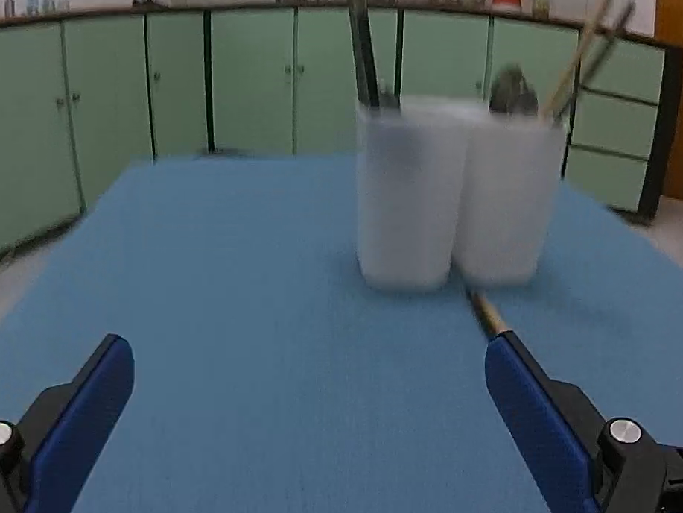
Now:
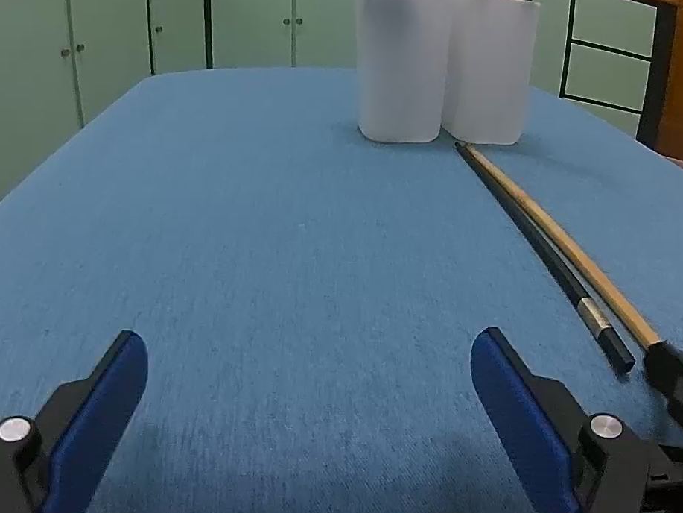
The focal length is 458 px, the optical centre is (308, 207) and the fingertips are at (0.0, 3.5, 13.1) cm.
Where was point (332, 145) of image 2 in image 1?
[328, 293]
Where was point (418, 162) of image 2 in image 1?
[423, 320]
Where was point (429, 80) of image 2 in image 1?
[438, 221]
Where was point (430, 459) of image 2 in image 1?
out of view
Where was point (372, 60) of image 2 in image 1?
[376, 200]
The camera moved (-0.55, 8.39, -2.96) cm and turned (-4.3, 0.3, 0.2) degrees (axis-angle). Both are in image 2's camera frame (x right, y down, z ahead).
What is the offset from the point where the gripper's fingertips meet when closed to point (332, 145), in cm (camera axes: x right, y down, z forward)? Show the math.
In image 1: (328, 293)
Lens distortion: small
Corrected for the turn = (328, 293) rotated by (4.3, -0.3, -0.2) degrees = (326, 258)
Shift in y = 258 - 145 = 113 px
Pixels from centre = 258 - 207 = 51 px
Depth = (focal length · move down - pixels from centre · move ahead) / shift = (458 · 8.39 - 51 · (-2.96)) / 113 = (3842.62 - (-150.96)) / 113 = 3993.58 / 113 = 35.3 cm
Right of the camera = (x - centre x) · depth / focal length = (332 - 308) · 35.3 / 458 = 1.8 cm
Down from the camera = (y - centre y) · depth / focal length = (145 - 207) · 35.3 / 458 = -4.8 cm
Offset = (right, down, depth) - fingertips = (1.8, -4.8, 35.3) - (0.0, 3.5, 13.1) = (1.8, -8.3, 22.2) cm
Between the fingers? no
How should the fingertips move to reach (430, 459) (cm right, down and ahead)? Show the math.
In image 1: out of view, so can't triangulate
Estimated depth ≈ 11.6 cm
Right of the camera ≈ 3.6 cm
Down from the camera ≈ 7.4 cm
Offset = (right, down, depth) - fingertips = (3.6, 7.4, 11.6) - (0.0, 3.5, 13.1) = (3.6, 3.9, -1.5) cm
Between the fingers? no
